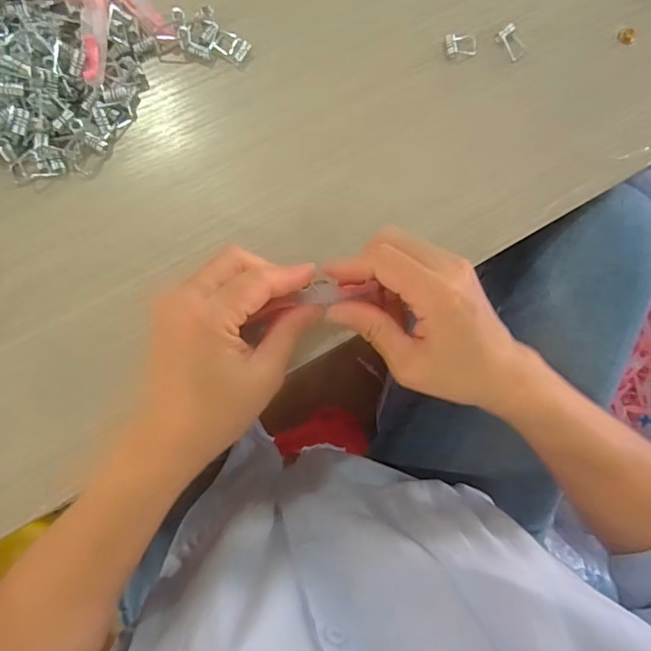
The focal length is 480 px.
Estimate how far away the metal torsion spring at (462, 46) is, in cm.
32.8
